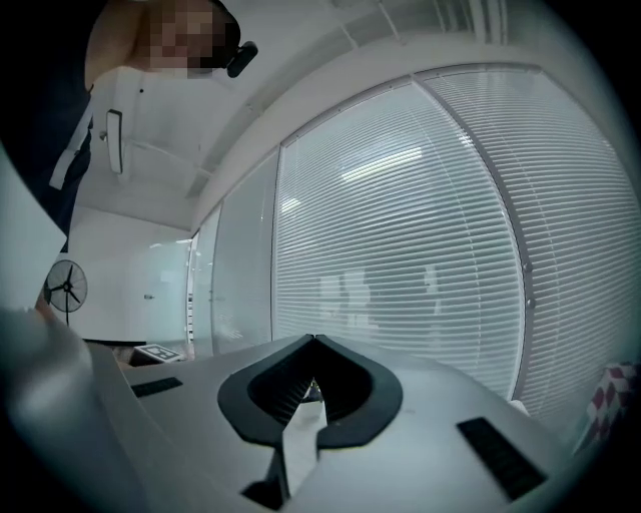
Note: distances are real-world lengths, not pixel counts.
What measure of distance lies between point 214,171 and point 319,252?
276.2 cm

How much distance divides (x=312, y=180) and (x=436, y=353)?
902mm

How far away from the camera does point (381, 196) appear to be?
538mm

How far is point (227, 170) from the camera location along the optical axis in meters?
1.63

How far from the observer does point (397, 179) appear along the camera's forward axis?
1.666 ft

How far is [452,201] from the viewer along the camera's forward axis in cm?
39.2

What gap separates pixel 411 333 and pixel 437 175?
0.55 m

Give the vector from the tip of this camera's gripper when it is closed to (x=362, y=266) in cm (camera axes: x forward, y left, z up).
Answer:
(43.9, -15.9, 2.0)

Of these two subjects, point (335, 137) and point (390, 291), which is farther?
point (335, 137)

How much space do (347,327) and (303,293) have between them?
0.24 meters

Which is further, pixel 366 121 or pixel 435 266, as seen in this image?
pixel 366 121

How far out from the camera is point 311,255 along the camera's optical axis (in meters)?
0.68

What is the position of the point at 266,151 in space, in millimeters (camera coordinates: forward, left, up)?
(1087, 455, 889)

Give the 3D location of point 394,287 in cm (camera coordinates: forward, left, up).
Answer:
(47.2, -24.5, -10.0)

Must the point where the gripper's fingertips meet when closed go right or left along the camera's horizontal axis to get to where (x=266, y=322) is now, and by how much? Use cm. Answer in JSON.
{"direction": "left", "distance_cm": 29.8}

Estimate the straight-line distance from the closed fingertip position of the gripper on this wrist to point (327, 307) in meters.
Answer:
0.52

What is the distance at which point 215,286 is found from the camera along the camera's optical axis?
1.30 meters

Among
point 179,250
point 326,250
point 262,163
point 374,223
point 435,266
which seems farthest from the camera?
point 179,250

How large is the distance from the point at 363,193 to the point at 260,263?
0.69m

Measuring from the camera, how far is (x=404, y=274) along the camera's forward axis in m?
0.46

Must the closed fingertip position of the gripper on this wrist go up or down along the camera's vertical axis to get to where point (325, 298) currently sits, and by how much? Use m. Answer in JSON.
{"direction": "down", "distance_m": 0.117}

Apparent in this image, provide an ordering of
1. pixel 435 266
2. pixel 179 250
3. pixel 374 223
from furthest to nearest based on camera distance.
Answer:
1. pixel 179 250
2. pixel 374 223
3. pixel 435 266

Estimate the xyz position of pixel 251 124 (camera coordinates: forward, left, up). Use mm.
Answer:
(1526, 917, 1761)

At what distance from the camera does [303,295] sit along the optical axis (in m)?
0.67

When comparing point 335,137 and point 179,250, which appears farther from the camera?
point 179,250

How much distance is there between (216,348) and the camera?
1.19m

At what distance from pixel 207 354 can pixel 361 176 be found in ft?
7.31
